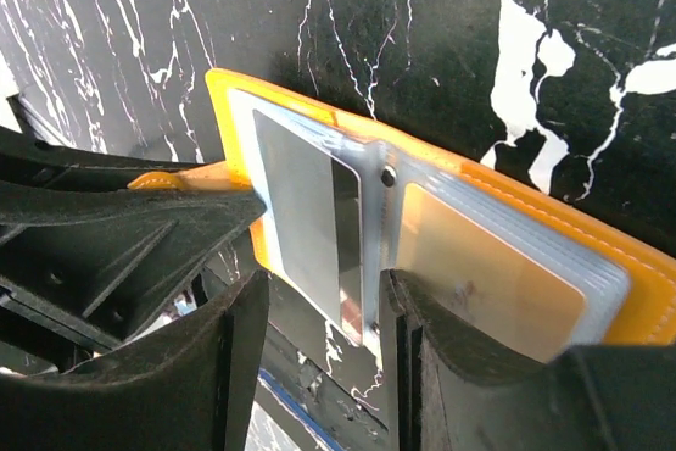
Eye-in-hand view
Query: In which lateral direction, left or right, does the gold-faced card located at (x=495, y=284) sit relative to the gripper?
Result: right
